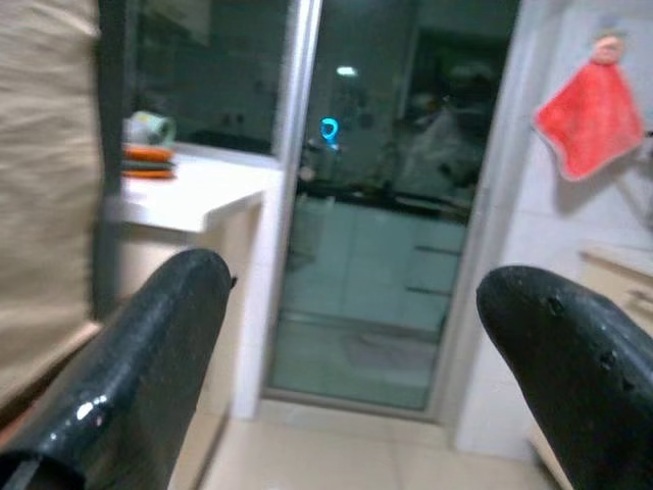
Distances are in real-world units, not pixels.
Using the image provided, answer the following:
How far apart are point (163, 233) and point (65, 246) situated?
0.277 meters

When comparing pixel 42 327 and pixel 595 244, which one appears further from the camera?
pixel 595 244

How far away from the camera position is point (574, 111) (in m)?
0.948

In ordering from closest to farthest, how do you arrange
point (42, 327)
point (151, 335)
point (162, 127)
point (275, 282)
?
point (151, 335)
point (42, 327)
point (162, 127)
point (275, 282)

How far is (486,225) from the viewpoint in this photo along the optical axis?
1.130 meters

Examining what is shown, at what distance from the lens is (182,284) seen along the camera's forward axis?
7.7 cm

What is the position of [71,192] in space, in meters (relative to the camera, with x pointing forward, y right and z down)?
(0.395, -0.239, -0.050)

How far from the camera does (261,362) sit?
1198mm

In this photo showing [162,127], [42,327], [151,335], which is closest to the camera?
[151,335]

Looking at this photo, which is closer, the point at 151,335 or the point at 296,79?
the point at 151,335

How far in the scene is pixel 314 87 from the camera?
1.095 m

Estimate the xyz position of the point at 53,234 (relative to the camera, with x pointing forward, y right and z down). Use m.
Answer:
(0.379, -0.246, -0.010)

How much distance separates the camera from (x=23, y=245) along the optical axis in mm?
346

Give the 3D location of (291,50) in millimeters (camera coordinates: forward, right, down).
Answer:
(1038, -84, -487)

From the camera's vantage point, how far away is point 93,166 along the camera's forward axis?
421mm

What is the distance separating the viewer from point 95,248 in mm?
446

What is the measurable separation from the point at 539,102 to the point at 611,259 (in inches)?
15.93

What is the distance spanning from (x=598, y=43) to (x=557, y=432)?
1.141 meters

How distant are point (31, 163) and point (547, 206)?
3.409 feet

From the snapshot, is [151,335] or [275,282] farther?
[275,282]

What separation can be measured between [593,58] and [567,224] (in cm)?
37.7

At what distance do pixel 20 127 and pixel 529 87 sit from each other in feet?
3.502

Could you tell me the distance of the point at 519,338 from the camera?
0.288 ft
